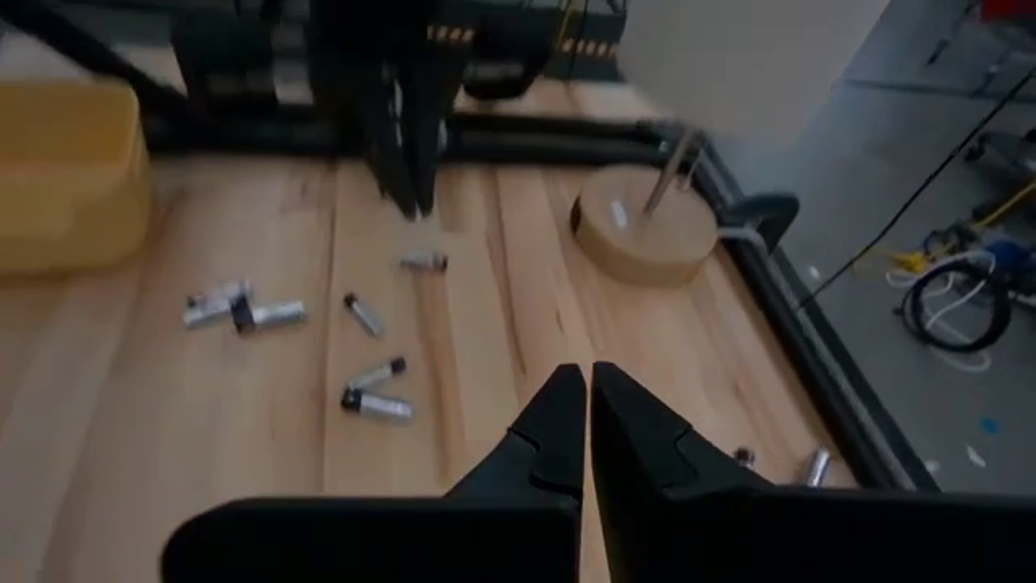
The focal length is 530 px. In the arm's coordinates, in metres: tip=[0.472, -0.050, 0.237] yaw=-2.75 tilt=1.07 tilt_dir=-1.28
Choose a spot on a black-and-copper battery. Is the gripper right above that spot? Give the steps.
Black-and-copper battery: pixel (365, 314)
Where the gripper would land: below the image
Offset right in the image: about -0.091 m
Offset up in the image: about 0.197 m
Image right, in the arm's axes = (cos(yaw), sin(yaw)) = (cos(-2.75), sin(-2.75)) = (-0.924, -0.382)
Image up, in the arm's axes = (-sin(yaw), cos(yaw)) = (0.382, -0.924)
Move = offset right * image right + offset up * image up = -0.091 * (-0.924, -0.382) + 0.197 * (0.382, -0.924) = (0.159, -0.147) m
New position = tip + move = (0.472, -0.050) + (0.159, -0.147) = (0.631, -0.197) m
Distance to move = sqrt(0.159^2 + (-0.147)^2) = 0.217 m
Lined up (within 0.02 m)? 0.217 >= 0.02, so no
